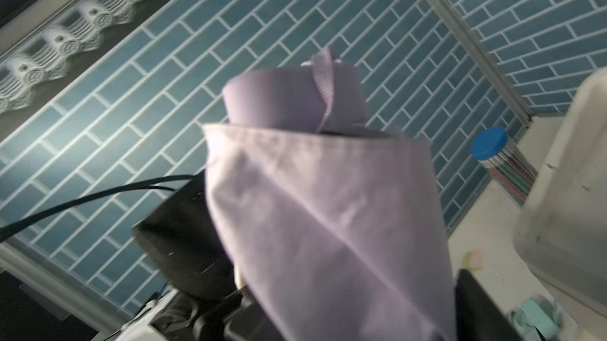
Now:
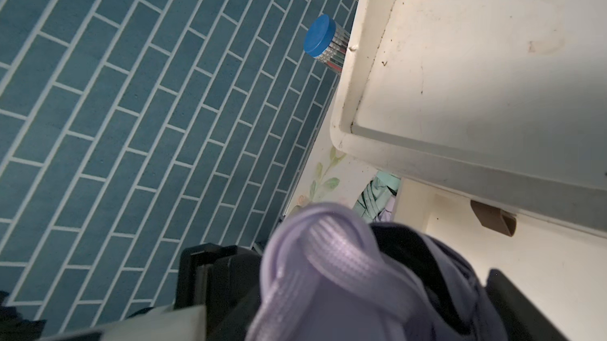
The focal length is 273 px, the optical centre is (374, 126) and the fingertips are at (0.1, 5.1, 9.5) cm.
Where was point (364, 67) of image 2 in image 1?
[560, 186]
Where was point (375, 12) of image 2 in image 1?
[580, 137]
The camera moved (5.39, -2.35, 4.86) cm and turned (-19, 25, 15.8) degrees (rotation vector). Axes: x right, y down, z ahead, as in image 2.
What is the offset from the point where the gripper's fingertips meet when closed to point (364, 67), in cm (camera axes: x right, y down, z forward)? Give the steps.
Match in image 1: (560, 186)
Lens distortion: small
With the camera's turn undone = (560, 186) rotated by (19, -25, -15.8) degrees = (416, 62)
Disparity in x = 416 - 364 = 52 px
Pixels from centre = 416 - 374 = 42 px
Depth = (focal length × move right - pixels from centre × move ahead) / disparity = (273 × 5.39 - 42 × 4.86) / 52 = (1471.47 - 204.12) / 52 = 1267.35 / 52 = 24.4 cm
Right of the camera ≈ -0.9 cm
Down from the camera ≈ -4.9 cm
From the fingertips = (right, down, depth) - fingertips = (-0.9, -4.9, 24.4) - (0.1, 5.1, 9.5) = (-1.0, -10.0, 14.9) cm
Would closing now pinch that exact spot? no
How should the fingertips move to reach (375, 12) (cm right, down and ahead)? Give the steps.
Match in image 1: (580, 137)
Lens distortion: small
With the camera's turn undone = (580, 137) rotated by (19, -25, -15.8) degrees = (424, 15)
Disparity in x = 424 - 375 = 49 px
Pixels from centre = 424 - 374 = 50 px
Depth = (focal length × move right - pixels from centre × move ahead) / disparity = (273 × 5.39 - 50 × 4.86) / 49 = (1471.47 - 243) / 49 = 1228.47 / 49 = 25.1 cm
Right of the camera ≈ 0.1 cm
Down from the camera ≈ -9.8 cm
From the fingertips = (right, down, depth) - fingertips = (0.1, -9.8, 25.1) - (0.1, 5.1, 9.5) = (0.0, -14.9, 15.6) cm
Would closing now pinch that exact spot? no
